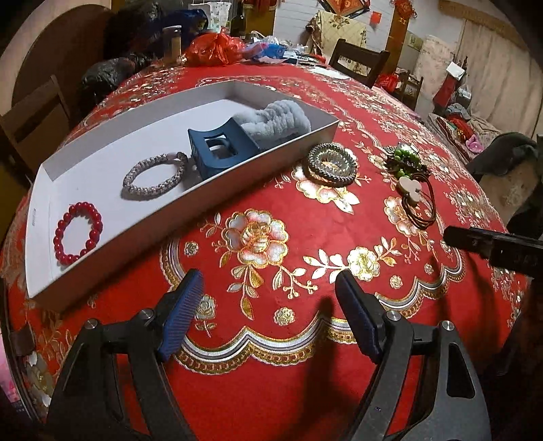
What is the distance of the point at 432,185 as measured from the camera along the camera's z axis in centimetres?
22.5

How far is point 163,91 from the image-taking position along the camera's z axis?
0.36 m

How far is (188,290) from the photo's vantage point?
91 mm

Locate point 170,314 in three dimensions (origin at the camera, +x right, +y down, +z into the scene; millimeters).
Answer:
(-40, 38, 72)

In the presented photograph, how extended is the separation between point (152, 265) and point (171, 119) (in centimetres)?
23.0

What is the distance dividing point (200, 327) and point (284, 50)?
2.841 ft

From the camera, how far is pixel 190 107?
0.28 m

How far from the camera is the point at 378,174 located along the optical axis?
215mm

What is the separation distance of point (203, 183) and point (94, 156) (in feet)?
0.69

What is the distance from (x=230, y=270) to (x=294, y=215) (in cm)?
6.7

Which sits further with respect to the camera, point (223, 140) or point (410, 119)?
point (410, 119)

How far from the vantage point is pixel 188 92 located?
0.26m

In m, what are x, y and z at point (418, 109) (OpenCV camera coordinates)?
(2.442, -1.833, 2.382)

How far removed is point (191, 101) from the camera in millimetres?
274

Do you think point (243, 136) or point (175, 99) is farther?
point (175, 99)

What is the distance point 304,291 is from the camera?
127 millimetres

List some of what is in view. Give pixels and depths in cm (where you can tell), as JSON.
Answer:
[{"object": "coiled bead bracelet", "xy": [331, 165]}, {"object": "red bead bracelet", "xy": [78, 232]}, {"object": "braided bracelet", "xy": [154, 176]}, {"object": "white pendant", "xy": [412, 190], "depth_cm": 19.3}, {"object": "white tray", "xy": [278, 159], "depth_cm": 18.2}, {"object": "bottle", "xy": [238, 26]}]

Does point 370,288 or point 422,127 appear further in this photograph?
point 422,127
